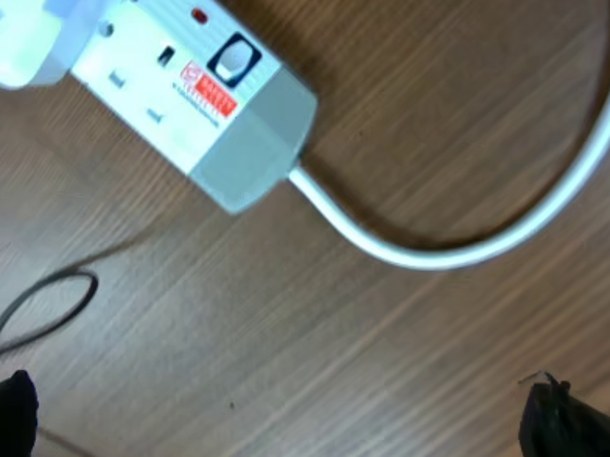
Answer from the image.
Q: Report the depth value at the point at [534, 182]. No need to be exact.
A: 238 millimetres
Q: Report the depth value at the point at [288, 42]. No need to be exact.
A: 229 millimetres
Q: Report the depth value at the point at [430, 56]. No need to be exact.
A: 225 millimetres
Q: Report the depth value at the point at [574, 226]. No need to be exact.
A: 243 millimetres
Q: Report the depth value at the point at [450, 56]. No need to be exact.
A: 225 millimetres
Q: Report the depth value at the point at [168, 314]. No need to be exact.
A: 279 millimetres
Q: Less than 100 millimetres from the camera: is that where the point at [31, 198] is?
A: No
